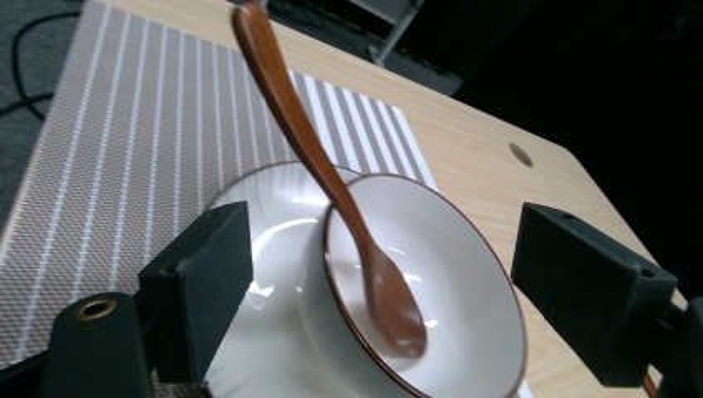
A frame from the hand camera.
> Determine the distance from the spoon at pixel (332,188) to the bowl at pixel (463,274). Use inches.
Roughly 4.2 inches
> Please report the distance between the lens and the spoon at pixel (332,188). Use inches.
Roughly 5.8 inches
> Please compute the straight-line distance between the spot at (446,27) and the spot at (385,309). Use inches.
Roughly 105.2 inches
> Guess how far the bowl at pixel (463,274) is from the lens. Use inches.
Roughly 8.2 inches
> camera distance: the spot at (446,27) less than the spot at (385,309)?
No
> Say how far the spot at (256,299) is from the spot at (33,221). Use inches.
Roughly 4.2 inches
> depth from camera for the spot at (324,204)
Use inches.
Roughly 9.5 inches
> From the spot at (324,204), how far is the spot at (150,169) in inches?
Roughly 4.2 inches
